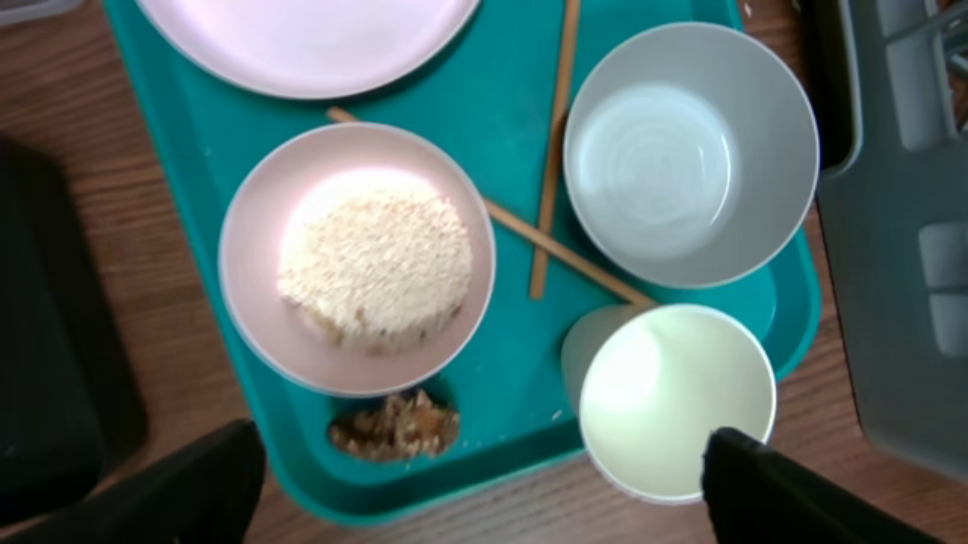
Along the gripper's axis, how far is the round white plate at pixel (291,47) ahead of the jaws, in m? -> 0.205 m
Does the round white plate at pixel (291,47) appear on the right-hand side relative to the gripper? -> no
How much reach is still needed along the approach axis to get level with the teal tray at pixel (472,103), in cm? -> 20.3 cm
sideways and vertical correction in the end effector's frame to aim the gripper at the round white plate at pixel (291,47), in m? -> 0.100 m to the left, 0.066 m up
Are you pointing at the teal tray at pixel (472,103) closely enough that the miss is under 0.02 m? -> no
